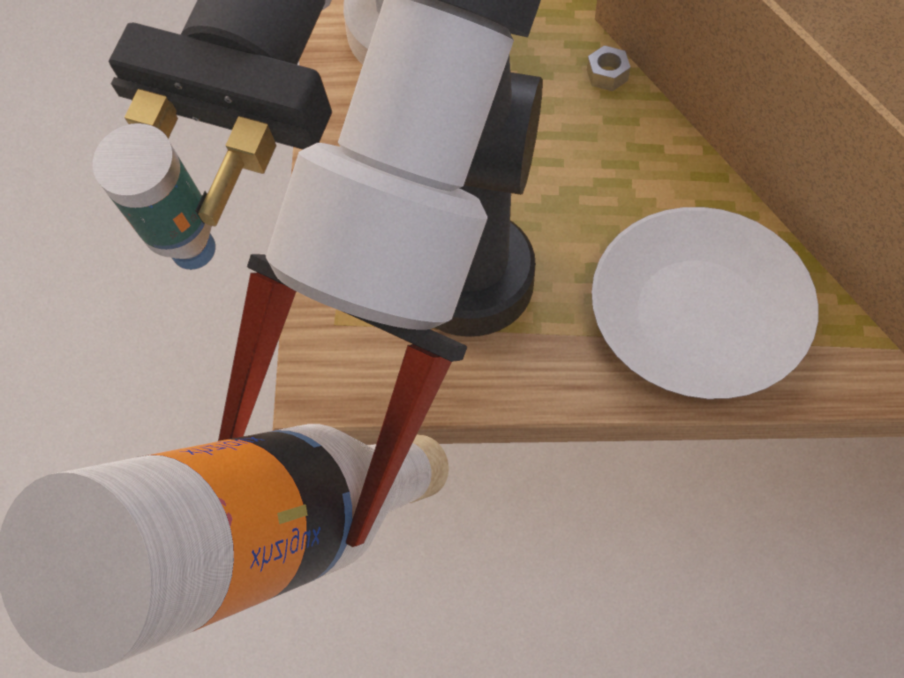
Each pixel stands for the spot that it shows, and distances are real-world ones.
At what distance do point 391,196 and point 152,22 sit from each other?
2.009 m

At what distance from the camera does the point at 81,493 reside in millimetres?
348

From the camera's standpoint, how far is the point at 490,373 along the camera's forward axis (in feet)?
2.859

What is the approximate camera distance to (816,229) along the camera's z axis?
35.29 inches

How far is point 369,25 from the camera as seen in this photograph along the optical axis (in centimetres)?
99.9

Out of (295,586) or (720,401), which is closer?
(295,586)

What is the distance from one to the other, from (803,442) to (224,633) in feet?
2.963

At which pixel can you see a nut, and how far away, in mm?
[609,60], 1011 mm

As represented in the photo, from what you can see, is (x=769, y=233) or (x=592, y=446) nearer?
(x=769, y=233)

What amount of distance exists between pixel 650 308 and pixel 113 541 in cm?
60.8

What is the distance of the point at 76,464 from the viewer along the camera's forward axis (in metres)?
1.794

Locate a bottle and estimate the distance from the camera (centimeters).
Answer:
(154,193), 65.8 centimeters

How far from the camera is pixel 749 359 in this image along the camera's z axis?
0.865 meters

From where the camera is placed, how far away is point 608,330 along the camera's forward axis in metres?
0.862

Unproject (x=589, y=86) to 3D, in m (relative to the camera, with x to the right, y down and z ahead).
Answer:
(0.117, -0.216, 1.006)

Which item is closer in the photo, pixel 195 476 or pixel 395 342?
pixel 195 476

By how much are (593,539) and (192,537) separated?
4.631ft

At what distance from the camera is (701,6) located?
89.0 centimetres

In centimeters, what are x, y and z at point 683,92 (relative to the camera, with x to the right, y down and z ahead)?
(19.1, -20.4, 97.1)
